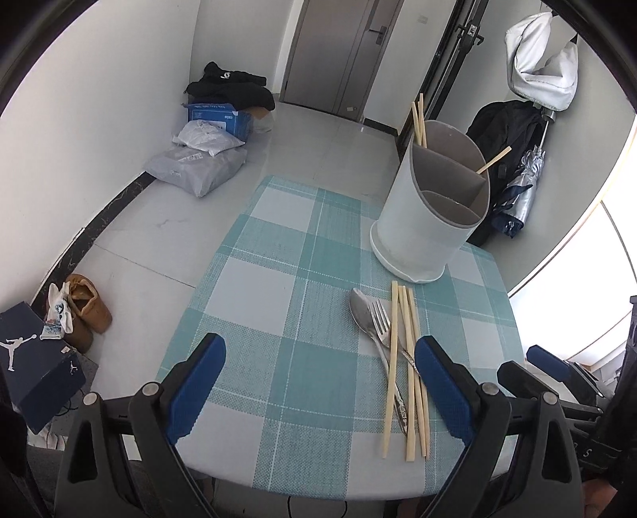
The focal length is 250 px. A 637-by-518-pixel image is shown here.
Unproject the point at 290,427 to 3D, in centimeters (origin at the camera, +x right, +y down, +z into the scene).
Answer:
(-2.1, 12.0, 16.3)

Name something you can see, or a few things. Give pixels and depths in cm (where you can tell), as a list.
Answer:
- teal checked cloth (279, 279): 25.0 cm
- fork (378, 319): 24.3 cm
- shoebox (36, 375)
- metal spoon (360, 311): 24.0 cm
- white utensil holder (430, 223): 22.5 cm

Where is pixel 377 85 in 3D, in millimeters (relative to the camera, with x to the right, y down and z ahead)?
(567, -1771, 1788)

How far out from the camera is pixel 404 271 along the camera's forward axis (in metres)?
0.280

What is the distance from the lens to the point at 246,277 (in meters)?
0.240

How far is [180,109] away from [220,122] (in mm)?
228

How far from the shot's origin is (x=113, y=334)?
50.3 cm

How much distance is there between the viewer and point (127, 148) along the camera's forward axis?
2.187 feet

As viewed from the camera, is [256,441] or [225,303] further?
[225,303]

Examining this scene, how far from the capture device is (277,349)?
0.204 meters

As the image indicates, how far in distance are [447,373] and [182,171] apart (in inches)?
42.06

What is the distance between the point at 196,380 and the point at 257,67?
87.85 inches

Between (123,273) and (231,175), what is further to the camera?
(231,175)

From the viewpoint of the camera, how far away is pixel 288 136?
1477 millimetres

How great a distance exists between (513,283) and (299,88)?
2498mm

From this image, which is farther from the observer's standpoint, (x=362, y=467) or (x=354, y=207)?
(x=354, y=207)

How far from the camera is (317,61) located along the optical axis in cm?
170.0

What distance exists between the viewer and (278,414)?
0.551 feet
